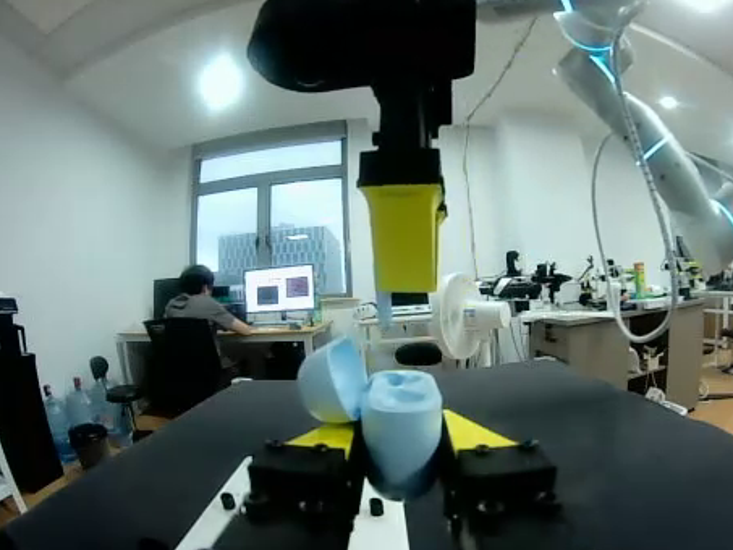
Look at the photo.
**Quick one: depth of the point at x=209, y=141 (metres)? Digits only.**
2.979

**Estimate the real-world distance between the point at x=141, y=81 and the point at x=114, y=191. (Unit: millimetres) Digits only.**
893

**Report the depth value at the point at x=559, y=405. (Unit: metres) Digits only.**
0.374

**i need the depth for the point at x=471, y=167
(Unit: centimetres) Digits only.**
281.6

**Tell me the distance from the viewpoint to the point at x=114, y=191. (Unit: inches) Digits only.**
83.8

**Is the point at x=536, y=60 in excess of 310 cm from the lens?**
no

